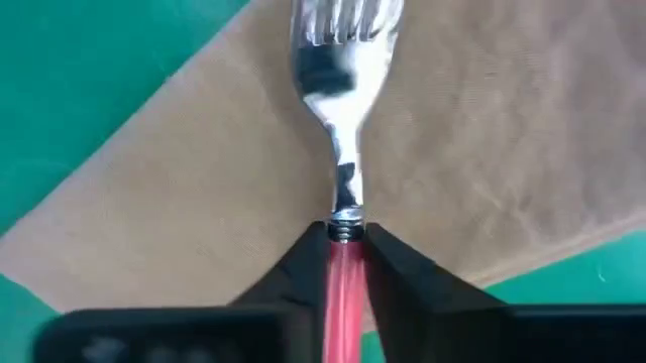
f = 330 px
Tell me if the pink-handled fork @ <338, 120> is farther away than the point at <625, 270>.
no
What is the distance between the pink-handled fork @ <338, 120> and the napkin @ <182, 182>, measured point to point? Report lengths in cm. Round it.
5cm
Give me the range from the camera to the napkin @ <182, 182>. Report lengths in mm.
105mm
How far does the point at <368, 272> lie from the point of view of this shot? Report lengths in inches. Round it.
4in
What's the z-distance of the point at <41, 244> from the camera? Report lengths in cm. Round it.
12cm
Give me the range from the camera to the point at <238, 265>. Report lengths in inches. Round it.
5in
